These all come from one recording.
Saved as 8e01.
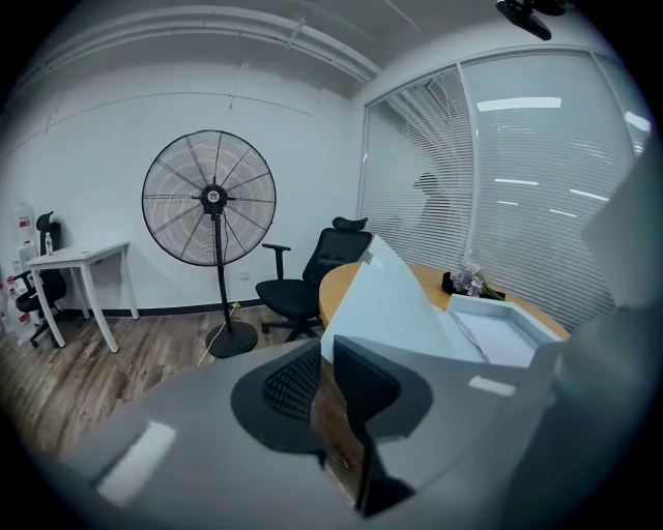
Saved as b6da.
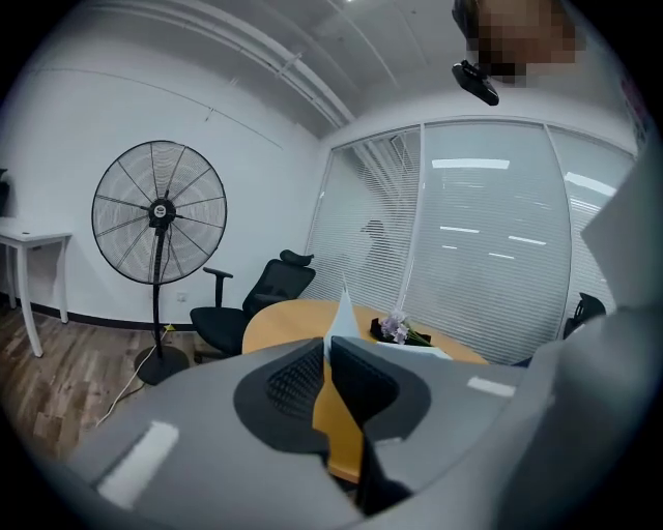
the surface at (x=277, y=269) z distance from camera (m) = 1.43
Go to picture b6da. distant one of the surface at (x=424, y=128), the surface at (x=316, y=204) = surface at (x=316, y=204)
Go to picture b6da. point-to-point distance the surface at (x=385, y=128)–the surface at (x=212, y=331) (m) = 2.22
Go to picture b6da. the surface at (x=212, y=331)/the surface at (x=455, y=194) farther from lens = surface at (x=455, y=194)
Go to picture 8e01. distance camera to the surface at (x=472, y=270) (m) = 0.41
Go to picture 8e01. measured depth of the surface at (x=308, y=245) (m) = 1.63
